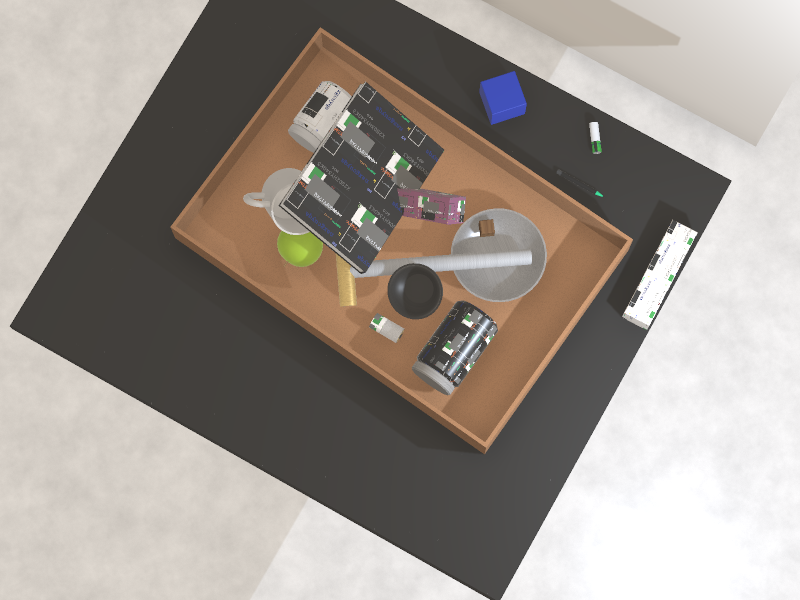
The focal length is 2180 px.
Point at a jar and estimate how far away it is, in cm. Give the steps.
Location: (455, 347)
Edges: (428, 384), (481, 310)
Size in the image = √((481 - 428)² + (384 - 310)²) = 91 px
True size ≈ 14.0 cm
Depth = focal length · true size / size in the image = 2180 · 14.0 / 91 = 335.4 cm
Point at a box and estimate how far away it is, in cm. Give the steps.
Location: (659, 274)
Edges: (634, 323), (685, 226)
Size in the image = √((685 - 634)² + (323 - 226)²) = 110 px
True size ≈ 17.6 cm
Depth = focal length · true size / size in the image = 2180 · 17.6 / 110 = 348.8 cm
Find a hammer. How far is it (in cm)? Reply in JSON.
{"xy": [432, 262], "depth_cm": 339.2}
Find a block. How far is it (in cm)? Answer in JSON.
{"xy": [486, 228], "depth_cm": 342.8}
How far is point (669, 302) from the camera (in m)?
4.082
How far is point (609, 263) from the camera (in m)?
3.458
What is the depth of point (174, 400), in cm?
341.8
